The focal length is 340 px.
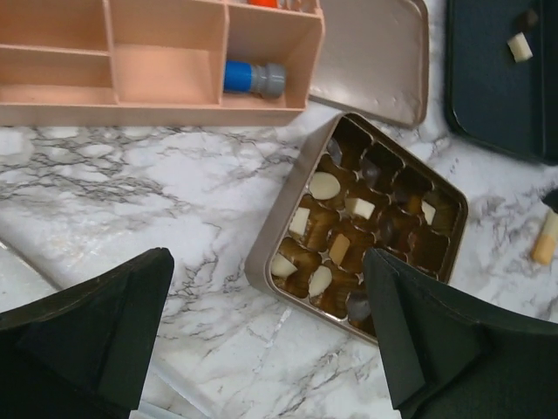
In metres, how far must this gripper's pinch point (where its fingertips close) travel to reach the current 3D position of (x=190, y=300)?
0.18

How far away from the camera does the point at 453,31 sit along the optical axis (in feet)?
1.46

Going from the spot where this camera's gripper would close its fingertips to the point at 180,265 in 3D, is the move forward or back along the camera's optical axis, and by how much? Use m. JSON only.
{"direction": "forward", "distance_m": 0.153}

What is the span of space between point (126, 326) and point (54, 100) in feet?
0.79

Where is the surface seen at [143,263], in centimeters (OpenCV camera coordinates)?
(-5.0, 1.8, 12.3)

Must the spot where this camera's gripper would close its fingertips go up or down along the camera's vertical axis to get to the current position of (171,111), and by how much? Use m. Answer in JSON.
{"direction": "up", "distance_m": 0.103}

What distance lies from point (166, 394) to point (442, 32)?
1.792ft

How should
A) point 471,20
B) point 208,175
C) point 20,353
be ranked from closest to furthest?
point 20,353
point 208,175
point 471,20

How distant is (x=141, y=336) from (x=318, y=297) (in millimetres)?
234

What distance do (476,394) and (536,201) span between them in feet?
1.84

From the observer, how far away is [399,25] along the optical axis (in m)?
0.44

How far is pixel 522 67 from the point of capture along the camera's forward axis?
20.93 inches

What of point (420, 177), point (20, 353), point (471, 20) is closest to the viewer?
point (20, 353)

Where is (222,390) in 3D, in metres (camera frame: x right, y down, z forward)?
(-0.053, 0.158, 0.303)

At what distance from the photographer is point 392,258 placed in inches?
4.92

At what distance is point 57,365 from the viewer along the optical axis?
75mm

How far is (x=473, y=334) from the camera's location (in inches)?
2.60

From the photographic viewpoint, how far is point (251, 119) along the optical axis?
0.32m

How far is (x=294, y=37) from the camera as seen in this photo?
0.30 m

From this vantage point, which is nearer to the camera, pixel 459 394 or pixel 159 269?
pixel 459 394

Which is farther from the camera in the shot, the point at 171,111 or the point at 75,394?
the point at 171,111

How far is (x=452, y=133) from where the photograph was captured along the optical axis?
45.4 cm

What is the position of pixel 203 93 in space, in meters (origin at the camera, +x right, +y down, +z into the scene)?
(-0.069, -0.105, 0.299)

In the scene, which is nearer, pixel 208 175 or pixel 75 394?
pixel 75 394

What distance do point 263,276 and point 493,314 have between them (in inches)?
8.28

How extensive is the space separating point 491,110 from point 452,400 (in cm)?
52.5

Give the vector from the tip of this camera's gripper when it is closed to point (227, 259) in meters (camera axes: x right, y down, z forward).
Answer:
(-0.043, 0.024, 0.169)
